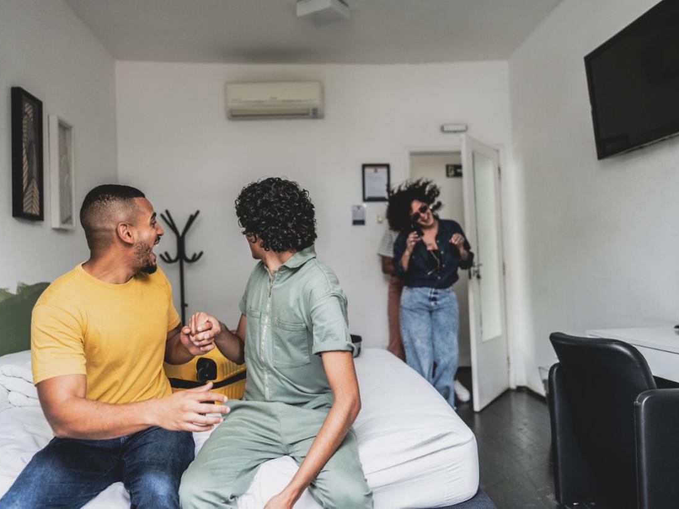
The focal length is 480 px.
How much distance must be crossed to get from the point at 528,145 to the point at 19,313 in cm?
364

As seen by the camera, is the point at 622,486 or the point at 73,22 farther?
the point at 73,22

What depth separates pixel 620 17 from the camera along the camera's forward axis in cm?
263

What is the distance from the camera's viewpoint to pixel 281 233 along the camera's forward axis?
1399 mm

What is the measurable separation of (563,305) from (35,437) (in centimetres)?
316

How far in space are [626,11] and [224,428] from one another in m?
2.87

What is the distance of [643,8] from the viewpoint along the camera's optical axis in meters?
2.44

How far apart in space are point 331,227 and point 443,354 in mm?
1521

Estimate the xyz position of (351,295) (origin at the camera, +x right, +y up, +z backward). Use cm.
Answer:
(10, -36, -415)

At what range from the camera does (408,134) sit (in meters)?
4.16

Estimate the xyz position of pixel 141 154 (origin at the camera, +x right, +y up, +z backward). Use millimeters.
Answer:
(-1661, 837, -4031)

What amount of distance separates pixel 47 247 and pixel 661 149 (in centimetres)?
339

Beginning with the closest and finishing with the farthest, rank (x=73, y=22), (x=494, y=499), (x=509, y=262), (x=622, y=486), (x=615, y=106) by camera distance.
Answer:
(x=622, y=486)
(x=494, y=499)
(x=615, y=106)
(x=73, y=22)
(x=509, y=262)

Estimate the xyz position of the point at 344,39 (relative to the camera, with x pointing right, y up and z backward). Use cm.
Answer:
(4, 166, -370)

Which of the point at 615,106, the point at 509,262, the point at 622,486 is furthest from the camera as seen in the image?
the point at 509,262

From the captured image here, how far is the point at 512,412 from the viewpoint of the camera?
132 inches

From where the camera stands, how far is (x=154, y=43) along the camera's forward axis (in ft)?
12.2

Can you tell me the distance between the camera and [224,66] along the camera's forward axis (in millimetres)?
4095

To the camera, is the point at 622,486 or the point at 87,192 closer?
the point at 622,486

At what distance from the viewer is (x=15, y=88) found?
2472 millimetres

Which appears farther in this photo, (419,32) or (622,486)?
(419,32)

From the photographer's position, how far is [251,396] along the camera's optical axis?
1491mm

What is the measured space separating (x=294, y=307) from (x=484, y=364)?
8.39 ft
